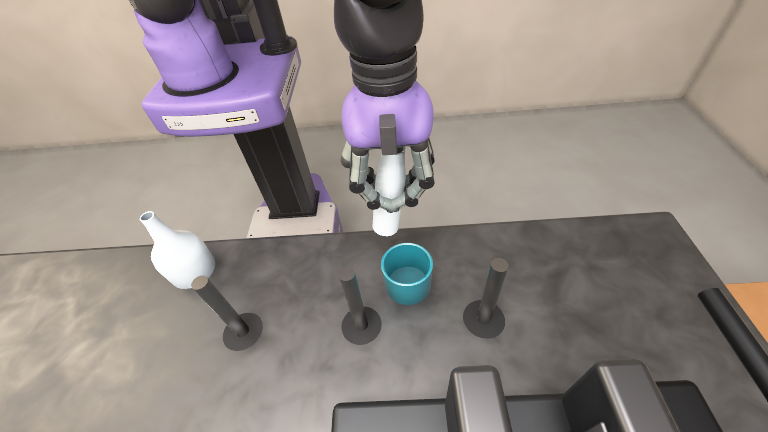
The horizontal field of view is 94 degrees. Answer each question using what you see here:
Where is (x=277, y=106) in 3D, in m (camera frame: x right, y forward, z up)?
(-0.223, 0.748, 0.229)

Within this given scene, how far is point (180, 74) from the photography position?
0.712 m

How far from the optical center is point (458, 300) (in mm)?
550

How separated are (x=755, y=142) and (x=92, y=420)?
2564 millimetres

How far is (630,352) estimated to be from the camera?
1.575 ft

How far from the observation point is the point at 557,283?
556 millimetres

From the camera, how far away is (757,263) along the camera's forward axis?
138.1 cm

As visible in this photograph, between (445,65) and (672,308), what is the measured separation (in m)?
1.726

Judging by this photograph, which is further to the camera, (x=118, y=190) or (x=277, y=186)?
(x=118, y=190)

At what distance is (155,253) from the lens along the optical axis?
0.556 meters

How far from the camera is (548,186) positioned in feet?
5.696

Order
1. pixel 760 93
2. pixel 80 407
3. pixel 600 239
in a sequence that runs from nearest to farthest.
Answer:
1. pixel 80 407
2. pixel 600 239
3. pixel 760 93

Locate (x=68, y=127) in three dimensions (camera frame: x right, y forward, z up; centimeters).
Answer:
(-193.9, 220.0, 54.4)

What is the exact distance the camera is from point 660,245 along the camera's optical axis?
0.586m

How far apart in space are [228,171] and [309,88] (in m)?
0.654

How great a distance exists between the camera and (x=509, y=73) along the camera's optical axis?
199.3cm

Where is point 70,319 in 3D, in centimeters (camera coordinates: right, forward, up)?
(-50.9, 58.1, -16.8)

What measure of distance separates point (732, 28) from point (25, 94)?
3790 mm

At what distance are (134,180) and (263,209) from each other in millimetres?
1106

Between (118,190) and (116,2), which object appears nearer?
(116,2)

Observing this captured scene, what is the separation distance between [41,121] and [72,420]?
251.0cm

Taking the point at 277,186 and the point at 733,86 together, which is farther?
the point at 733,86

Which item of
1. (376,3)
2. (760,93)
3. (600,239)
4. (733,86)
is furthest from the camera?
(733,86)
